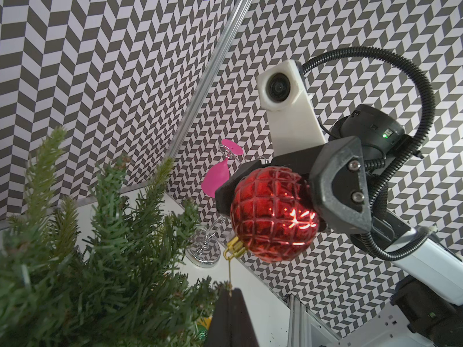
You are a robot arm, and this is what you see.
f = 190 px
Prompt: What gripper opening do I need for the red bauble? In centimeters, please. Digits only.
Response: 4.6

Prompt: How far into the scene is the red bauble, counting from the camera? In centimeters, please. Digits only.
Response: 11.0

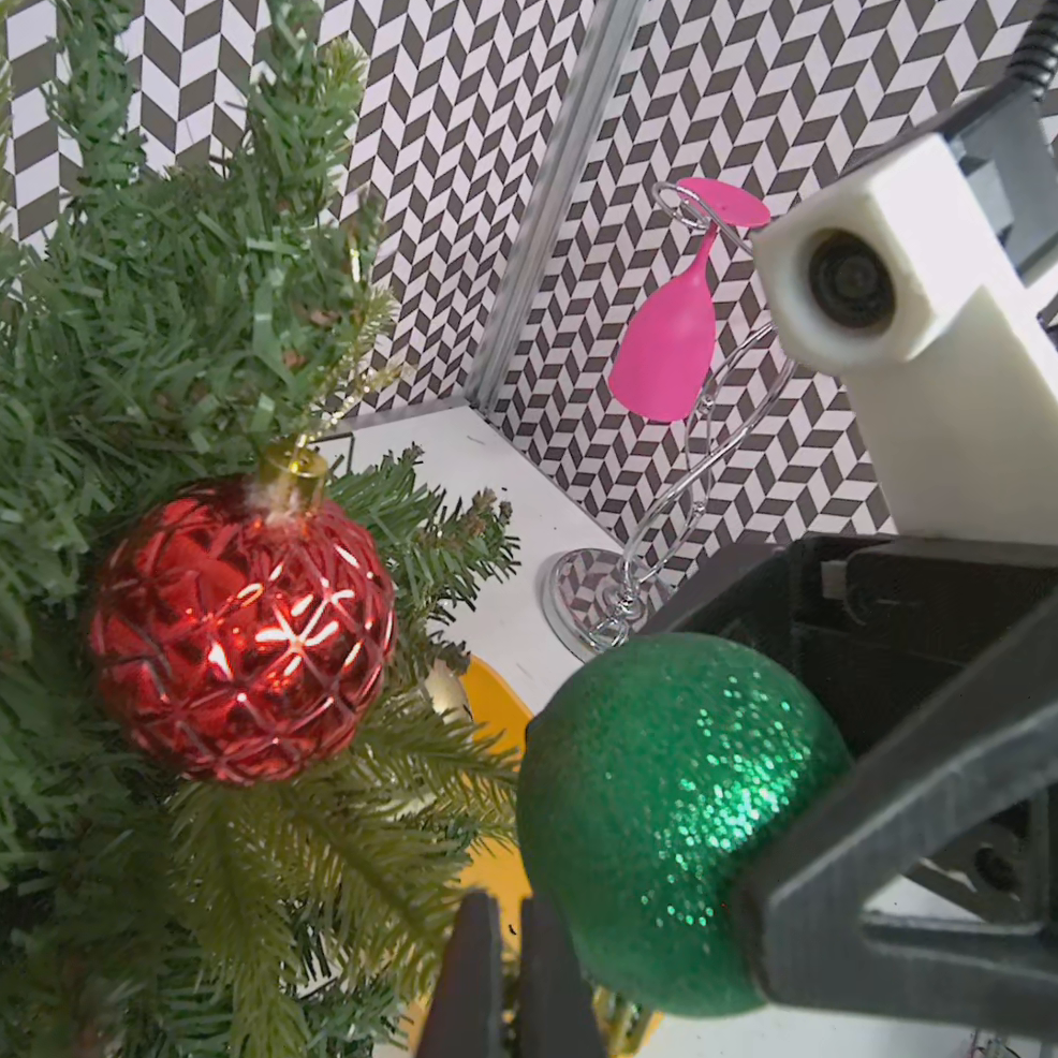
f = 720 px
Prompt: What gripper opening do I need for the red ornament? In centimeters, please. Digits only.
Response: 4.9

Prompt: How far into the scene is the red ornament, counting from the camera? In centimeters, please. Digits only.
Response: 11.3

